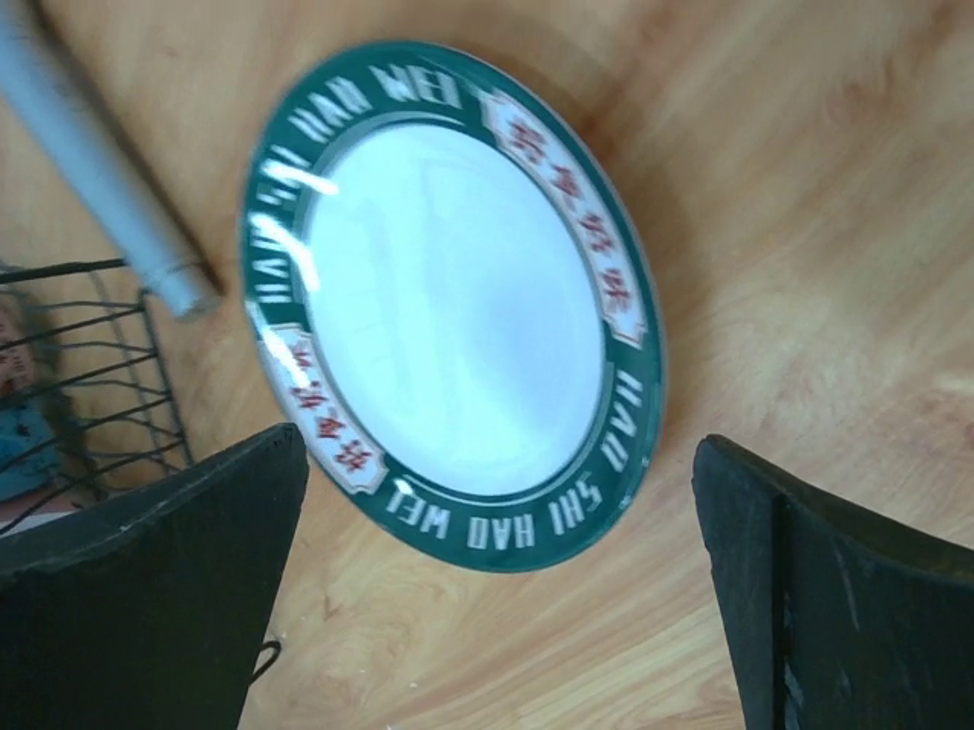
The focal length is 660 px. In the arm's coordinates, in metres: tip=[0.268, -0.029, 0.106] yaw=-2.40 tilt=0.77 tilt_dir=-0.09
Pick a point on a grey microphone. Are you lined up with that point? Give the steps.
Grey microphone: pixel (57, 110)
Going straight down, the gripper lands at: (625, 359)
Gap right in the picture ≈ -0.311 m
Gap up in the picture ≈ 0.082 m
Picture right, in the arm's axes = (cos(yaw), sin(yaw)) = (cos(-2.40), sin(-2.40)) = (-0.737, -0.675)
Picture up, in the arm's axes = (-sin(yaw), cos(yaw)) = (0.675, -0.737)
Move = gap right * picture right + gap up * picture up = -0.311 * (-0.737, -0.675) + 0.082 * (0.675, -0.737) = (0.285, 0.149) m
Target = tip + move = (0.268, -0.029) + (0.285, 0.149) = (0.553, 0.120) m
Distance to move = sqrt(0.285^2 + 0.149^2) = 0.322 m
Lined up (within 0.02 m)? 0.322 >= 0.02, so no
